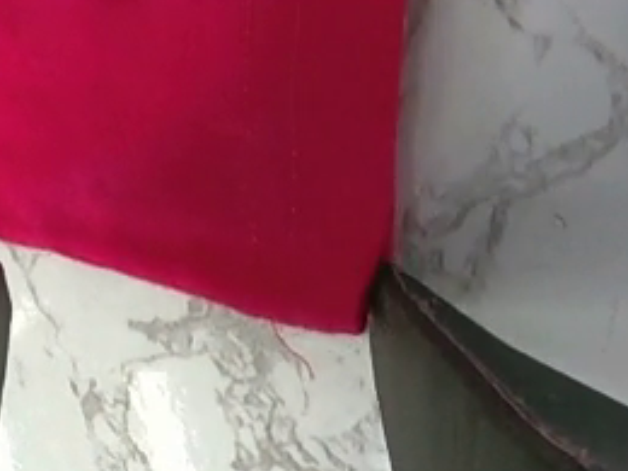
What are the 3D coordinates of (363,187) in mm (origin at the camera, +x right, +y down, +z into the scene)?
(7, -7, 144)

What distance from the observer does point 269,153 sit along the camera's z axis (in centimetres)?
14.4

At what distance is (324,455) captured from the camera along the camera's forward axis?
0.177 metres

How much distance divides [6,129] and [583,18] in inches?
3.78

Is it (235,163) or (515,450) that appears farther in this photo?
(235,163)

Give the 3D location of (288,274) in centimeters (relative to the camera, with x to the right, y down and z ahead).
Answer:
(-0.4, 0.6, 15.4)

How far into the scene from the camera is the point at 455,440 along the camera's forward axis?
108 millimetres

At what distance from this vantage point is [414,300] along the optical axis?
0.131 meters

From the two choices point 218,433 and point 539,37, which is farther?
point 218,433

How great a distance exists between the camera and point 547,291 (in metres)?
0.144

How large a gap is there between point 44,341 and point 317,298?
69mm

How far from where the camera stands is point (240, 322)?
170 millimetres

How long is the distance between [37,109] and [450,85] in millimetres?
69

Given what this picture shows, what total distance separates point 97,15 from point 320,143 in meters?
0.040

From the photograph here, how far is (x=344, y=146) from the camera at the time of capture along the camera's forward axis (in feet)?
0.463

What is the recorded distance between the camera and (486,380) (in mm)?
102

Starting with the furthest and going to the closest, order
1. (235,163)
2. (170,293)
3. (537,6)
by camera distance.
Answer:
(170,293), (235,163), (537,6)

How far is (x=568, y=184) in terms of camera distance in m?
0.135

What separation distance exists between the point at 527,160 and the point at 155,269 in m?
0.066

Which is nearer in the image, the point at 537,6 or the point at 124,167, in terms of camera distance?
the point at 537,6

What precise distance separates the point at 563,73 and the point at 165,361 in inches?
3.68

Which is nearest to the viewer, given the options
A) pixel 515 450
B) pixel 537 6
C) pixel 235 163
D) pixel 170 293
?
pixel 515 450

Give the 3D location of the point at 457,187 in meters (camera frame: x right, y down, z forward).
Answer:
(0.021, -0.007, 0.142)
